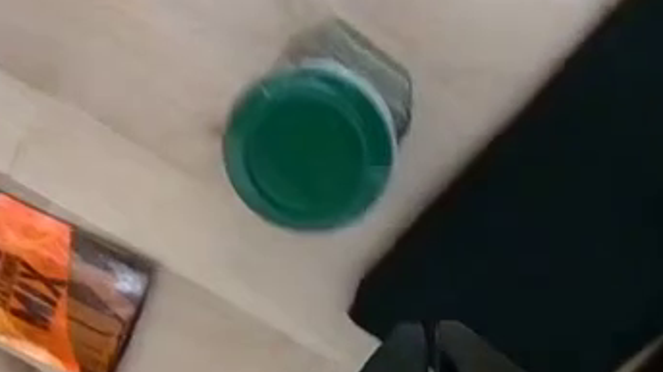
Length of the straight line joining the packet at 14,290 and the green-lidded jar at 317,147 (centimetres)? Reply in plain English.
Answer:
About 21.2 cm apart.
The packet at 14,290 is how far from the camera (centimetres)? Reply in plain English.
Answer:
The camera is 30.2 cm from the packet at 14,290.
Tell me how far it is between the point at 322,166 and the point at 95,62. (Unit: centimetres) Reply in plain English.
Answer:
The distance is about 15.4 cm.
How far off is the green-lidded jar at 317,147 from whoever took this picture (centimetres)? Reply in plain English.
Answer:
Roughly 16.1 cm from the viewpoint.
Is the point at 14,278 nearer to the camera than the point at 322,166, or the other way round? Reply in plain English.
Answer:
That would be the point at 322,166.
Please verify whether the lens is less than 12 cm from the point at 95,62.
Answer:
No.
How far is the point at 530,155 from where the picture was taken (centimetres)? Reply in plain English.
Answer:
25.4 cm.
